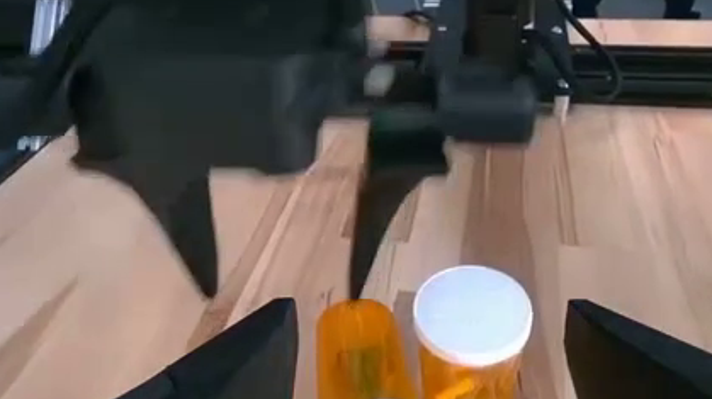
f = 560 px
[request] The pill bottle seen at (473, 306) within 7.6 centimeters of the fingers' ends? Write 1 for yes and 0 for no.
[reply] 0
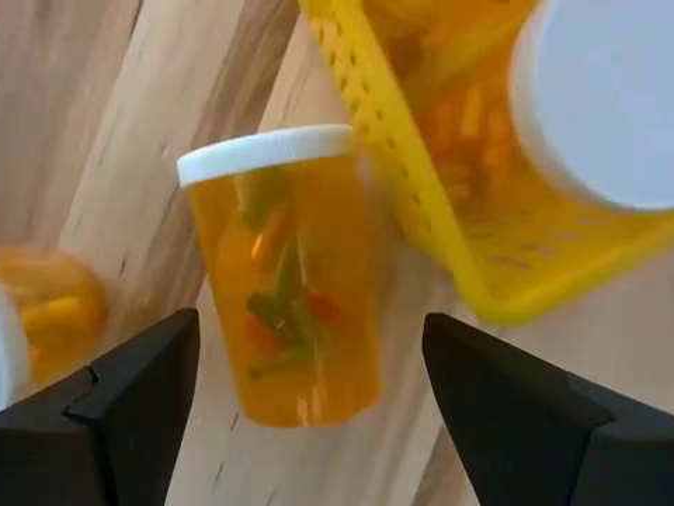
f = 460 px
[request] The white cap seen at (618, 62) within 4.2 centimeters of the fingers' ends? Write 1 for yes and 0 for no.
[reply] 0
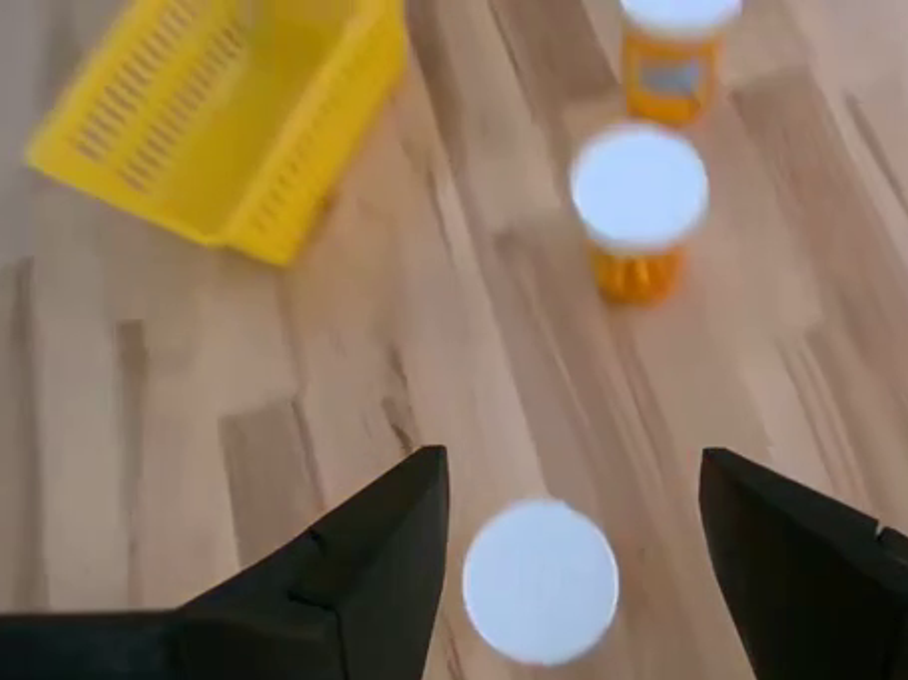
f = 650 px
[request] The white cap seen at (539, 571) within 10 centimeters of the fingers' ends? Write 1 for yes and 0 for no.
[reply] 1
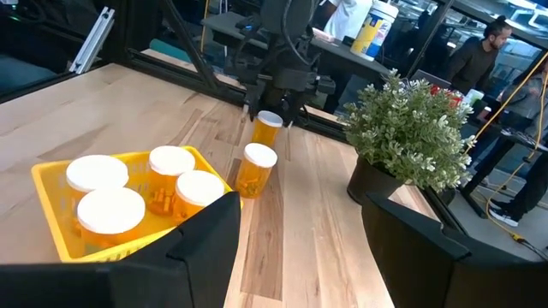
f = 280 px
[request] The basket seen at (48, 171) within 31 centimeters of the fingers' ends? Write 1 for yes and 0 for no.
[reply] 1
